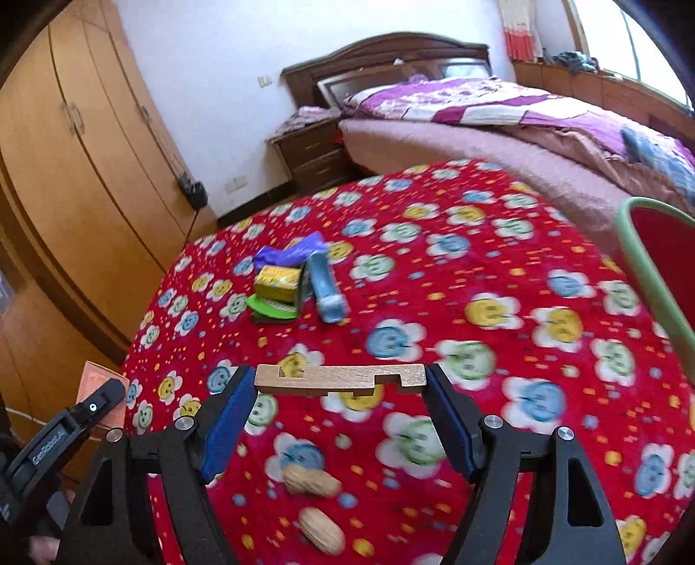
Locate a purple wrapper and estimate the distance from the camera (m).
(288, 254), 0.259 meters
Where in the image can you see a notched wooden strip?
(391, 374)
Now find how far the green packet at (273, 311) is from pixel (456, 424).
0.183 meters
